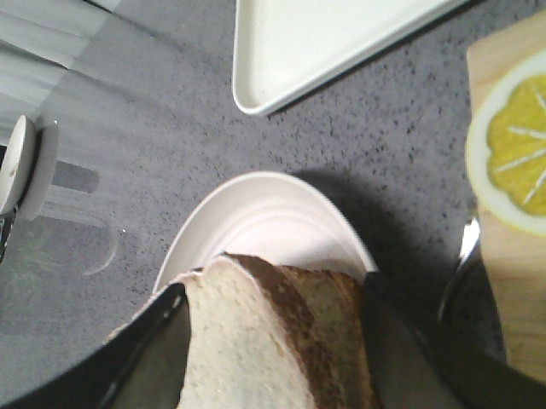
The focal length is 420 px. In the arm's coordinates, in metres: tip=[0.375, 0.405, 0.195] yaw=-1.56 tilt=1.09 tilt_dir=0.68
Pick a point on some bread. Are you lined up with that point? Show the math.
Bread: pixel (277, 342)
Spot straight below the gripper: (419, 325)
Error right in the image ≈ -0.021 m
Error up in the image ≈ -0.007 m
Image right, in the arm's axes = (cos(yaw), sin(yaw)) = (cos(-1.56), sin(-1.56)) = (0.011, -1.000)
Image up, in the arm's axes = (-sin(yaw), cos(yaw)) = (1.000, 0.011)
Move = error right * image right + error up * image up = -0.021 * (0.011, -1.000) + (-0.007) * (1.000, 0.011) = (-0.007, 0.021) m
Target = tip + move = (0.375, 0.405) + (-0.007, 0.021) = (0.368, 0.426) m
Length of the move = sqrt((-0.007)^2 + 0.021^2) = 0.022 m
Lined up (within 0.02 m)? 0.022 >= 0.02, so no
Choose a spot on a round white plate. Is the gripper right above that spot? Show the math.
Round white plate: pixel (271, 216)
Spot straight below the gripper: (419, 325)
Error right in the image ≈ -0.067 m
Error up in the image ≈ 0.060 m
Image right, in the arm's axes = (cos(yaw), sin(yaw)) = (cos(-1.56), sin(-1.56)) = (0.011, -1.000)
Image up, in the arm's axes = (-sin(yaw), cos(yaw)) = (1.000, 0.011)
Move = error right * image right + error up * image up = -0.067 * (0.011, -1.000) + 0.060 * (1.000, 0.011) = (0.059, 0.068) m
Target = tip + move = (0.375, 0.405) + (0.059, 0.068) = (0.434, 0.473) m
Length of the move = sqrt(0.059^2 + 0.068^2) = 0.090 m
Lined up (within 0.02 m)? 0.090 >= 0.02, so no
